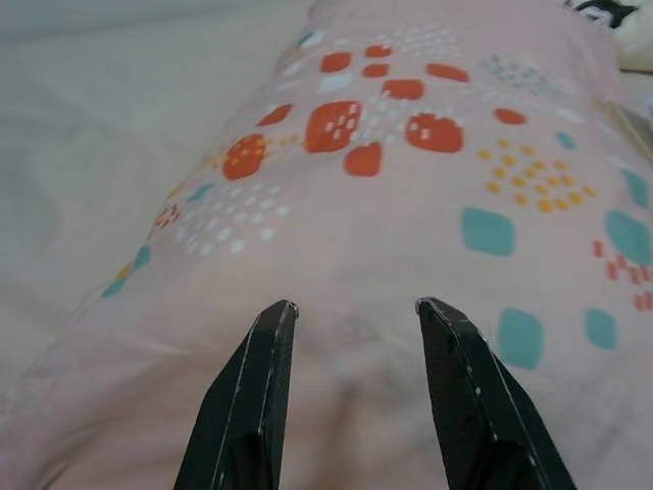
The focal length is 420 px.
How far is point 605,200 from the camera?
0.206 m

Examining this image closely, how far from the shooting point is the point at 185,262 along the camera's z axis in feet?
0.617

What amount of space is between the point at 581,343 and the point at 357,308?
0.290 feet

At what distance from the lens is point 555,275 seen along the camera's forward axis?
17.5 cm

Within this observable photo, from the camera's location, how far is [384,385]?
0.528 feet

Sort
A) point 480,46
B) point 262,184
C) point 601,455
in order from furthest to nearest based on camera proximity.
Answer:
point 480,46 → point 262,184 → point 601,455

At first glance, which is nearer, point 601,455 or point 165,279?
point 601,455

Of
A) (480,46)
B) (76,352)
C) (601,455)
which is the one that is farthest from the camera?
(480,46)

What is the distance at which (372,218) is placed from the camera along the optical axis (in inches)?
7.52

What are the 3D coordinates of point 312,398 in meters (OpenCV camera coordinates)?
(-0.006, 0.060, 0.165)

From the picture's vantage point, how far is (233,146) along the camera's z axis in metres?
0.256

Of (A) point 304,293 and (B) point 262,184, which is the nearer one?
(A) point 304,293

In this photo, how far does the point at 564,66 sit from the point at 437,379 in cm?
34.6

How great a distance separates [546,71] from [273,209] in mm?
250

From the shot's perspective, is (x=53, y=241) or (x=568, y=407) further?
(x=53, y=241)

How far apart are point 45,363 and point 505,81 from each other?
1.025 ft

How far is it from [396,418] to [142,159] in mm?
409

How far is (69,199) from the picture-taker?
0.419m

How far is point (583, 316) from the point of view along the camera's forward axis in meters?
0.167

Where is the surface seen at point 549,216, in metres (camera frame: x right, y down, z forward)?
(0.103, -0.014, 0.192)

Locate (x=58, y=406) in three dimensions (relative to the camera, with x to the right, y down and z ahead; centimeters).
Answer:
(-11.6, 6.8, 18.0)

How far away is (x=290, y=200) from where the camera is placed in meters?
0.202

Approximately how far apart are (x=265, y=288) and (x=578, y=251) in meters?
0.137
